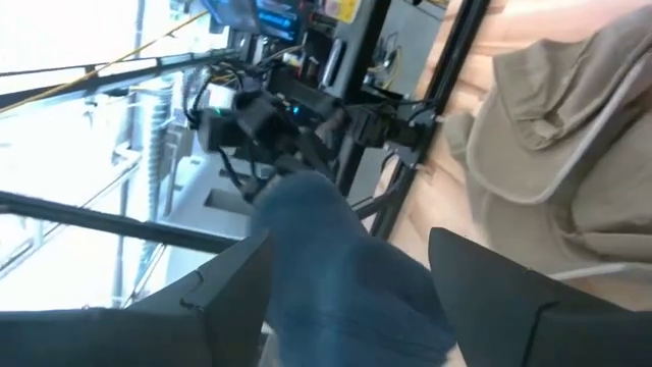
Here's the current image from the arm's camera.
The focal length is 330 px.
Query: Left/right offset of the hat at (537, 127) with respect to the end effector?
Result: Right 235 millimetres.
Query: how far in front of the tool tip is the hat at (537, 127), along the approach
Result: 281 millimetres.
